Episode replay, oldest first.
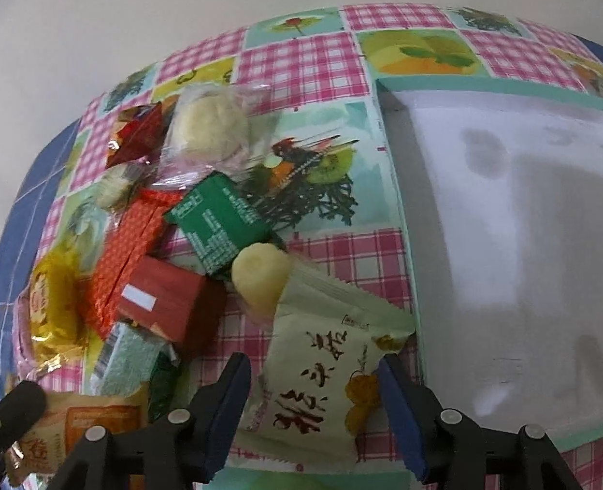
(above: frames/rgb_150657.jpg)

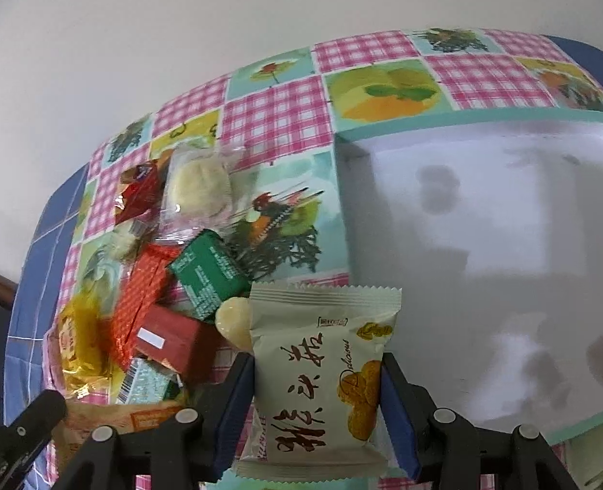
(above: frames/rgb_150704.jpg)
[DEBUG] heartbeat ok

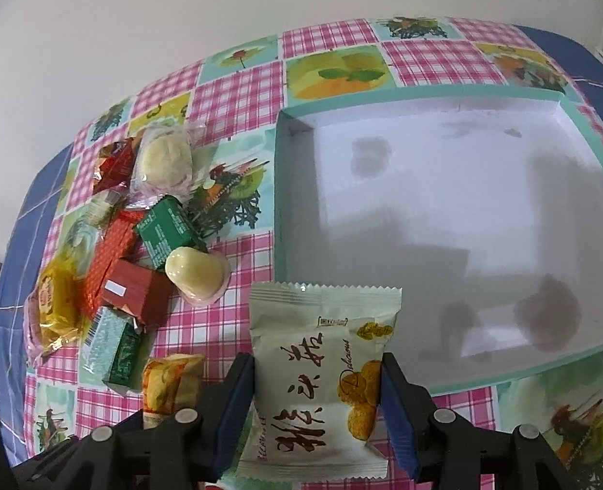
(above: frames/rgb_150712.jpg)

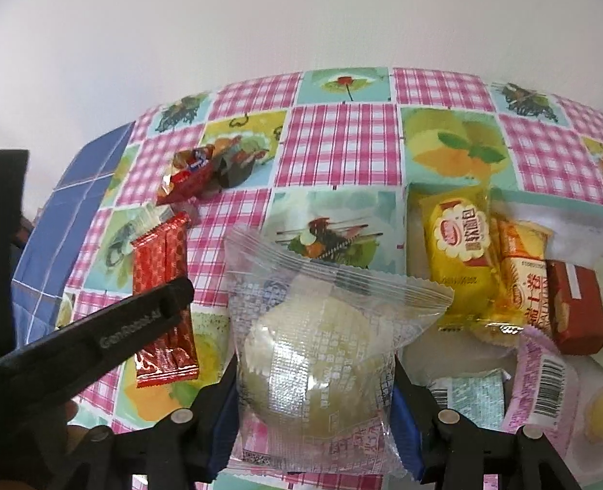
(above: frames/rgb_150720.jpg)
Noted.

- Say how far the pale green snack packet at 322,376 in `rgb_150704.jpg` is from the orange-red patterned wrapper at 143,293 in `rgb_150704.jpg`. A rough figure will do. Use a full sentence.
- A string stretched from the pale green snack packet at 322,376 in `rgb_150704.jpg` to the orange-red patterned wrapper at 143,293 in `rgb_150704.jpg` would measure 0.20 m.
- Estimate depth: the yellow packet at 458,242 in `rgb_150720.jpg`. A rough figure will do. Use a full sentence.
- The camera is separated from the yellow packet at 458,242 in `rgb_150720.jpg` by 0.15 m.
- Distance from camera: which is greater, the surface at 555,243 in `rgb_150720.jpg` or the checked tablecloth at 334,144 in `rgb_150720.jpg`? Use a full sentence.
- Of the surface at 555,243 in `rgb_150720.jpg` and the checked tablecloth at 334,144 in `rgb_150720.jpg`, the more distant from the viewpoint is the checked tablecloth at 334,144 in `rgb_150720.jpg`.
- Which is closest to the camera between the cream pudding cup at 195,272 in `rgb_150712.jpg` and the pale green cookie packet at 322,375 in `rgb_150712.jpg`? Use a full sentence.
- Between the cream pudding cup at 195,272 in `rgb_150712.jpg` and the pale green cookie packet at 322,375 in `rgb_150712.jpg`, the one more in the foreground is the pale green cookie packet.
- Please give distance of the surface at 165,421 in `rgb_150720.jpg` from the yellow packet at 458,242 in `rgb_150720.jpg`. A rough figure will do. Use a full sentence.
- The segment joining the surface at 165,421 in `rgb_150720.jpg` and the yellow packet at 458,242 in `rgb_150720.jpg` has a length of 0.16 m.
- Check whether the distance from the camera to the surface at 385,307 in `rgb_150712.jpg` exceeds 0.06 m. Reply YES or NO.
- YES
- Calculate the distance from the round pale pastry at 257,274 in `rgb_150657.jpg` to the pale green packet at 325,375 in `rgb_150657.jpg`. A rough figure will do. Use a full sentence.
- The straight-line distance between the round pale pastry at 257,274 in `rgb_150657.jpg` and the pale green packet at 325,375 in `rgb_150657.jpg` is 0.05 m.
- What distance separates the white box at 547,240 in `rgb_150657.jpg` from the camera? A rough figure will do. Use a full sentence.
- From the lens, the white box at 547,240 in `rgb_150657.jpg` is about 0.13 m away.
